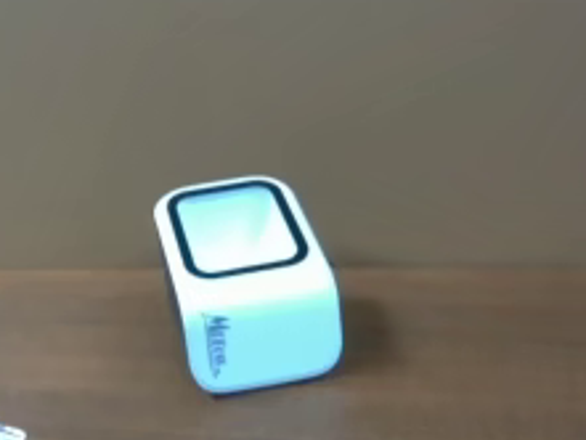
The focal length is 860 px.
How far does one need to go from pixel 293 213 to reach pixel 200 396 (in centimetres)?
12.4

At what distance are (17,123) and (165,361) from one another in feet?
0.77

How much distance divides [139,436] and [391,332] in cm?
17.8

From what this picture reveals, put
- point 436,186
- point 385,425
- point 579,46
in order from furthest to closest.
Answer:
point 436,186
point 579,46
point 385,425

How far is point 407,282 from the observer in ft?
2.00

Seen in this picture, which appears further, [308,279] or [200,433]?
[308,279]

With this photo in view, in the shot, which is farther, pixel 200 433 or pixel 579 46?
pixel 579 46

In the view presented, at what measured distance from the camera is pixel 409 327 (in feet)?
1.79

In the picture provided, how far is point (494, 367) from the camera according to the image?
49.7cm

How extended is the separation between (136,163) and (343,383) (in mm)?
245

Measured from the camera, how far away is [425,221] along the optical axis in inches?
24.54

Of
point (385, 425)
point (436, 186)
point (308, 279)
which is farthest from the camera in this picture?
point (436, 186)

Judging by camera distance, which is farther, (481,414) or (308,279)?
(308,279)

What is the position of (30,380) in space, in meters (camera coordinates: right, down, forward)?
(-0.162, 0.098, 0.508)

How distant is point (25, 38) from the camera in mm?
610

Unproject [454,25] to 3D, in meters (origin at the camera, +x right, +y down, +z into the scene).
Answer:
(0.098, -0.120, 0.572)

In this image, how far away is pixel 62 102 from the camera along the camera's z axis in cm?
62.4

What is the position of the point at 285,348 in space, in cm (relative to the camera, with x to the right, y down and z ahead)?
(-0.6, 7.2, 48.2)

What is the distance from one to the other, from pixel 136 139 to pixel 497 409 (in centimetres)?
32.0

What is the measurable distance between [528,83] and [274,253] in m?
0.20

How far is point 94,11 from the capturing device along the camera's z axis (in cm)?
59.7

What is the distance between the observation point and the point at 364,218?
0.63 metres

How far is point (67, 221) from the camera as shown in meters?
0.66
